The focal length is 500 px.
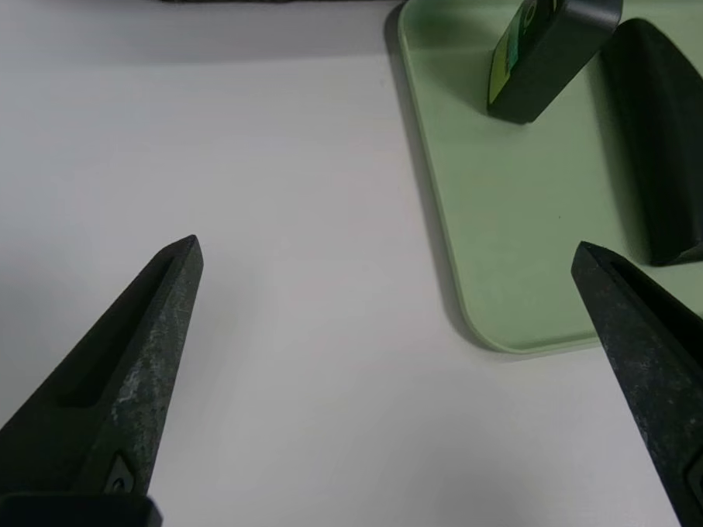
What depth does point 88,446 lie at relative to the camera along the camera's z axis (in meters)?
0.068

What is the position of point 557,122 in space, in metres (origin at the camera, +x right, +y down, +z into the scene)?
(0.149, -0.102, 0.363)

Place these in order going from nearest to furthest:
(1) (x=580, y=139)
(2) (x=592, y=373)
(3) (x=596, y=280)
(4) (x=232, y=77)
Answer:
(3) (x=596, y=280) < (2) (x=592, y=373) < (4) (x=232, y=77) < (1) (x=580, y=139)

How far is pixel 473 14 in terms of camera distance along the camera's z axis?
0.383 m

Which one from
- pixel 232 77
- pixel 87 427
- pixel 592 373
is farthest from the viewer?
pixel 232 77

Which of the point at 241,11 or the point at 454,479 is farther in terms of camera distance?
the point at 241,11

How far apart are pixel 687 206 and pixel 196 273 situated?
0.320m

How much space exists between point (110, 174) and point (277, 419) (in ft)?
0.582

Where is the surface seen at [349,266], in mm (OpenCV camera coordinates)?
(-1, 2, 307)

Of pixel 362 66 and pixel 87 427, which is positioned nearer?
pixel 87 427

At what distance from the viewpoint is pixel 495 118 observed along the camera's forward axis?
355 millimetres

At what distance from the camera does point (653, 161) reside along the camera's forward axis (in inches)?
13.18

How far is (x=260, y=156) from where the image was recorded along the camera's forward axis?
1.051ft

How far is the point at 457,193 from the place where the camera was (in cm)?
33.2

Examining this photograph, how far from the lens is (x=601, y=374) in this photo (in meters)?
0.311

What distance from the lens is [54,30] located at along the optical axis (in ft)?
1.067

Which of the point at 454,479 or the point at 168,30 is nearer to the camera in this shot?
the point at 454,479

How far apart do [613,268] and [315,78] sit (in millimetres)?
282

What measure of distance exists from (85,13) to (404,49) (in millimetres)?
217

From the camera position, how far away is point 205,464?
0.261m

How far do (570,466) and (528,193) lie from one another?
17.5cm

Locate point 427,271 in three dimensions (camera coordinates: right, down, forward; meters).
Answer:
(0.048, 0.005, 0.314)

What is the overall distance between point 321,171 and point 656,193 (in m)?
0.222
